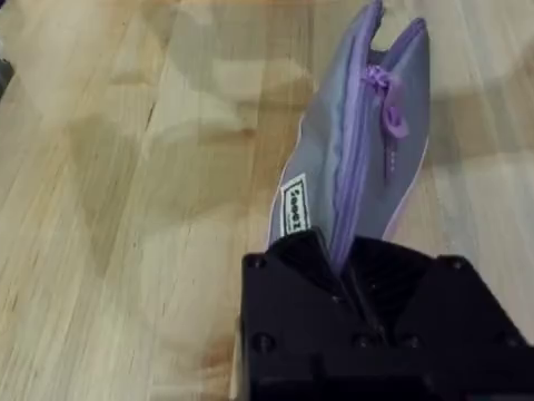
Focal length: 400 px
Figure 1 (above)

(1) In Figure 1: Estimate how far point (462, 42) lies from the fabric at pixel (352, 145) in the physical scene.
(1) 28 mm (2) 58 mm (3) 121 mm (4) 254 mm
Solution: (4) 254 mm
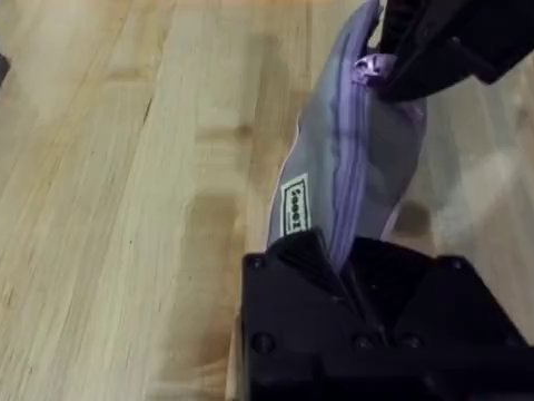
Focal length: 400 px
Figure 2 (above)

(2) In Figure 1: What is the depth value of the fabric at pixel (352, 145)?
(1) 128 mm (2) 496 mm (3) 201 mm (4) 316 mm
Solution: (3) 201 mm
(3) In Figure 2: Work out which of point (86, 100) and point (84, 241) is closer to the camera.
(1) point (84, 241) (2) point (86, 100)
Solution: (1) point (84, 241)
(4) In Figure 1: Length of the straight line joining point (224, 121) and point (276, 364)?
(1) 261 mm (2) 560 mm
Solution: (1) 261 mm
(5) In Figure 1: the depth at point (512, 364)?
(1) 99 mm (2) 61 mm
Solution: (1) 99 mm
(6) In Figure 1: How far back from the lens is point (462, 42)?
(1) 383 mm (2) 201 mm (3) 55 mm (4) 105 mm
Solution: (1) 383 mm
